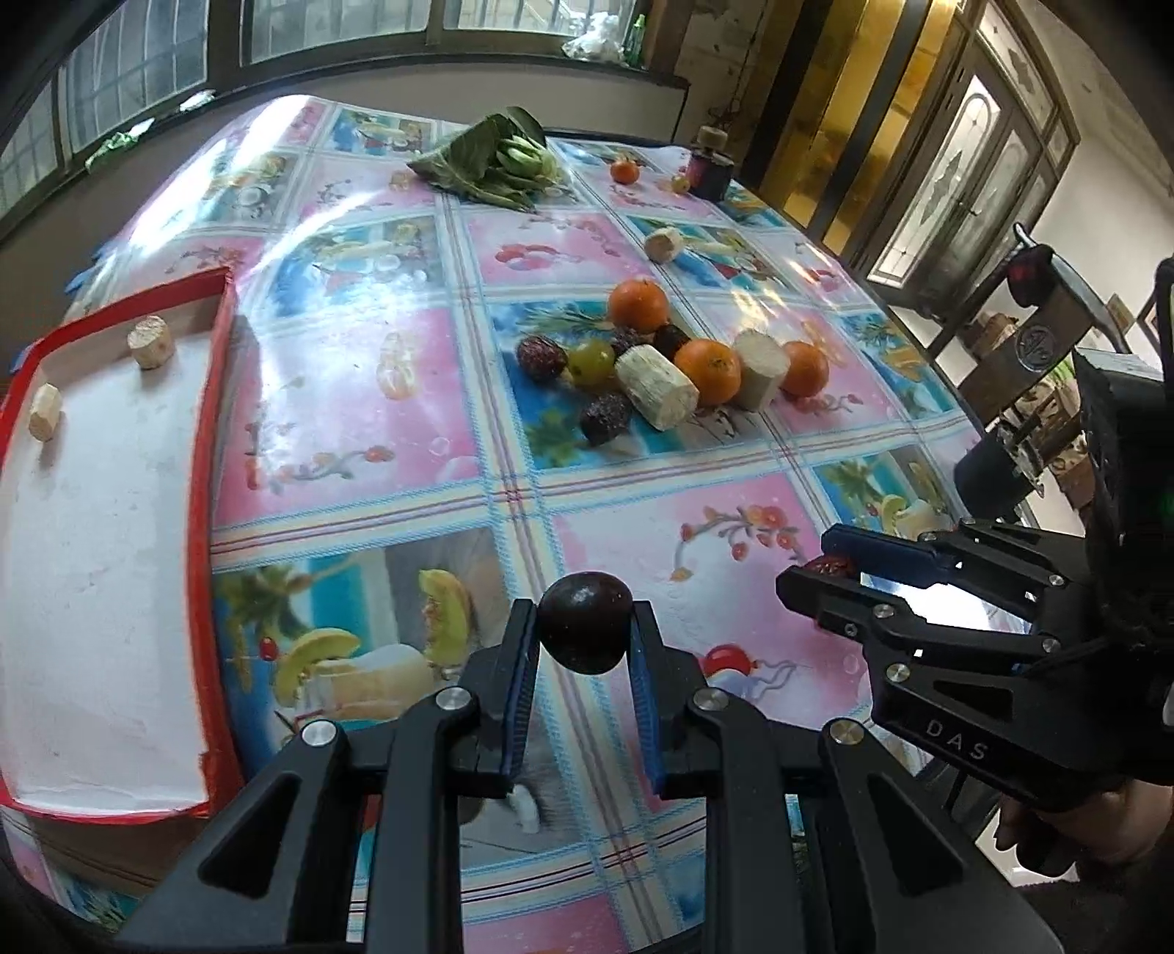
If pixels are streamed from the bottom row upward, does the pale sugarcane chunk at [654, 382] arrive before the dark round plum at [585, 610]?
No.
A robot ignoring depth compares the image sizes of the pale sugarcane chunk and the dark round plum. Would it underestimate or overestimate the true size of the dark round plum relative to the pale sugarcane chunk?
Overestimate.
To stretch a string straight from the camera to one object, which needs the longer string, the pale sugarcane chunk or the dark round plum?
The pale sugarcane chunk.
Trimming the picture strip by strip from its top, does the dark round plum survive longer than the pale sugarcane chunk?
Yes.
